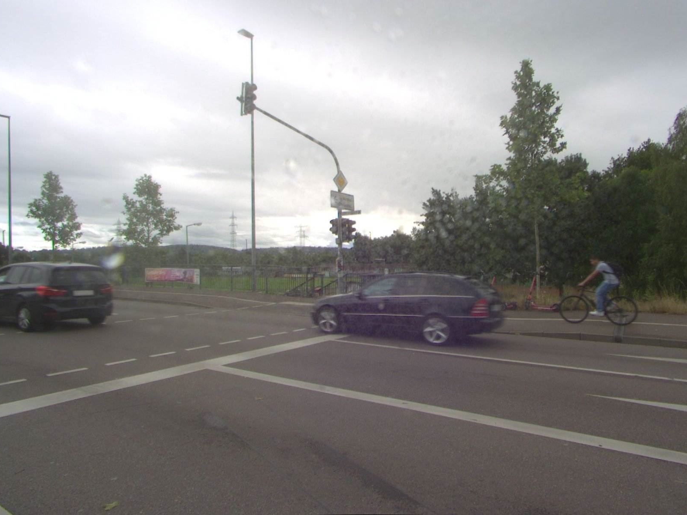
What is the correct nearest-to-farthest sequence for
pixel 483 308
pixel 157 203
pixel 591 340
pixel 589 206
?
pixel 483 308, pixel 591 340, pixel 157 203, pixel 589 206

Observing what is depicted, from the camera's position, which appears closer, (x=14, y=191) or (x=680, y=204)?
(x=680, y=204)

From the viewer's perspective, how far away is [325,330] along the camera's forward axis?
10487mm

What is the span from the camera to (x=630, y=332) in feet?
29.3

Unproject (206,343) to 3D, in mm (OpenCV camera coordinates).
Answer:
(-2721, 1663, 8541)

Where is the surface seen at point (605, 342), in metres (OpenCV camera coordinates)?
(5.54, 1.73, 8.59)

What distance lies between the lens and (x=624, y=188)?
35.8 metres

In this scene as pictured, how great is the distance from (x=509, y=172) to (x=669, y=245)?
80.8ft

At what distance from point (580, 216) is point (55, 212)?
40.7 m

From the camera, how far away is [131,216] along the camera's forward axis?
1104 inches

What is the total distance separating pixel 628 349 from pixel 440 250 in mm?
33179

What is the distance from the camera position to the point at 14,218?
34.3 m

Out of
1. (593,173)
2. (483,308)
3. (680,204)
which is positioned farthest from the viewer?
(593,173)

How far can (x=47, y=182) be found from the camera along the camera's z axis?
33.5 meters

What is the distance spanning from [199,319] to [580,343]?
1000cm

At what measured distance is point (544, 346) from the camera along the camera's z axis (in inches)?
319

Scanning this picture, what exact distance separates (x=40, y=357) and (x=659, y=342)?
1142 cm

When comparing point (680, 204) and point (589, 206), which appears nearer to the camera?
point (680, 204)

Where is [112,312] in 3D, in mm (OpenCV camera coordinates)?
(-5672, 1300, 10719)

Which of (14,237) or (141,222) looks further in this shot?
(14,237)

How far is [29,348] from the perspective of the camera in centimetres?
811

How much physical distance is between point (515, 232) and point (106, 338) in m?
34.5

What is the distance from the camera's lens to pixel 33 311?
10.2 meters
